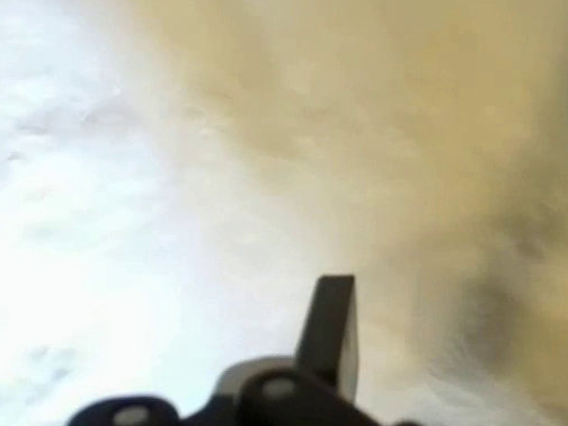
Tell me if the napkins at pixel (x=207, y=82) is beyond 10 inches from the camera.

no

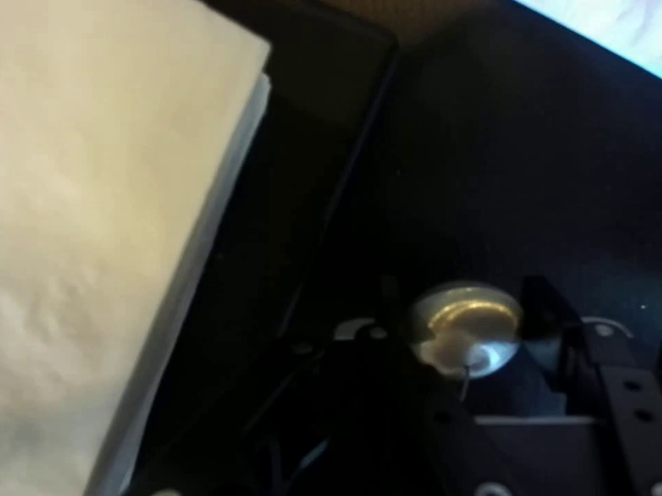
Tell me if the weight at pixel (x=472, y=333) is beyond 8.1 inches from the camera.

no

